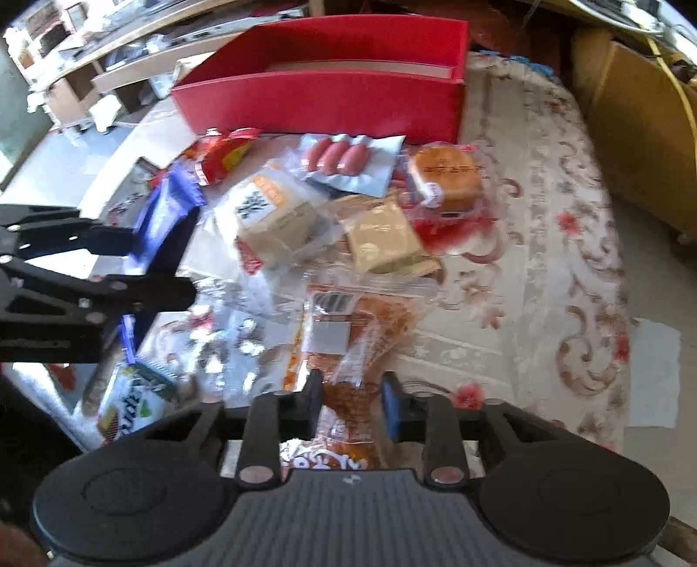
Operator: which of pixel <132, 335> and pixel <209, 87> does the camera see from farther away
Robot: pixel <209, 87>
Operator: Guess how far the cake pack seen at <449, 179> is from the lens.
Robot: 20.1 centimeters
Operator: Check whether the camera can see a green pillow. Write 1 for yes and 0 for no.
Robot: 0
